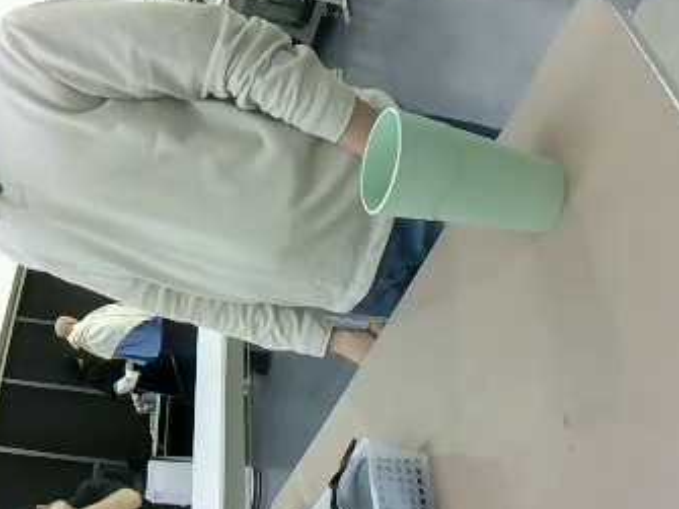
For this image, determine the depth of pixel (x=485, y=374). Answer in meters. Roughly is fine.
0.68 m
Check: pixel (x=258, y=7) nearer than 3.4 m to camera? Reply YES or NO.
NO
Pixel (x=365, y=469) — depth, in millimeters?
742 mm
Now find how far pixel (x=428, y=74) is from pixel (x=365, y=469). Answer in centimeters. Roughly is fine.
284 cm
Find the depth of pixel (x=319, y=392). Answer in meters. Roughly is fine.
3.90 m
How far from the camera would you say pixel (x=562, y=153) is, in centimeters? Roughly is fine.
61 cm
